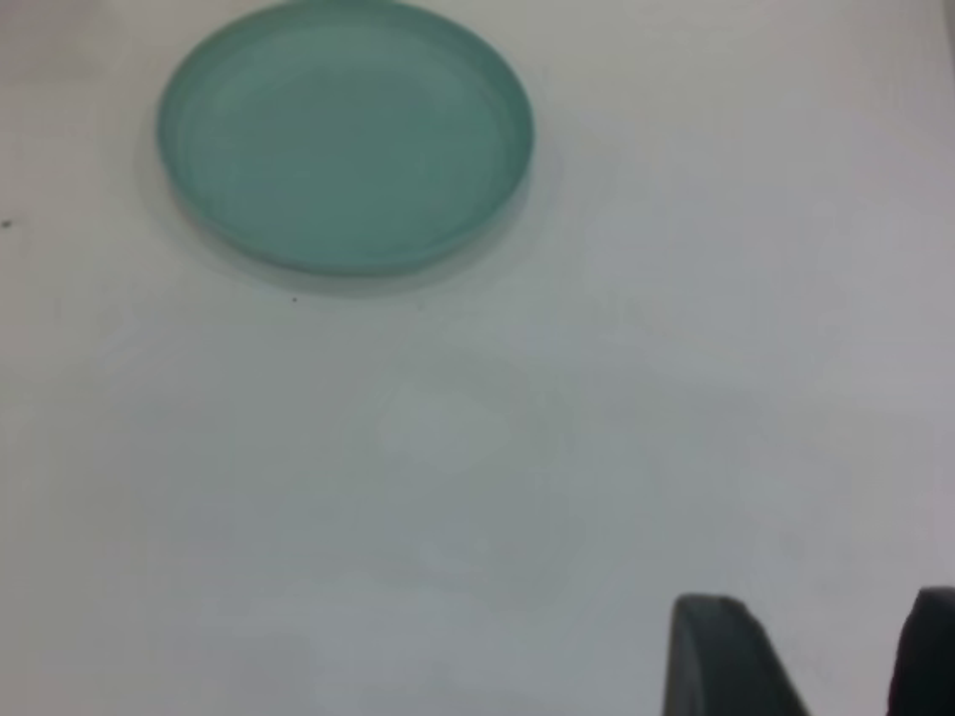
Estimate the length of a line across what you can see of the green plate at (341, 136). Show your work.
Physical size ≈ 20.6 cm
Edges: (158, 137), (532, 137)
Size in the image = 532 - 158 = 374 px
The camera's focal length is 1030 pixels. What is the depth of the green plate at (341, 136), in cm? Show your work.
Distance = focal length · physical size / size in the image = 1030 · 20.6 / 374 = 56.7 cm
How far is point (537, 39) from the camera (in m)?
0.64
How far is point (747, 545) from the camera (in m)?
0.47
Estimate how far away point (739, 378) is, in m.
0.52
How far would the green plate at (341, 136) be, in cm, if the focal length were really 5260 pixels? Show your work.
Distance = focal length · physical size / size in the image = 5260 · 20.6 / 374 = 289.7 cm
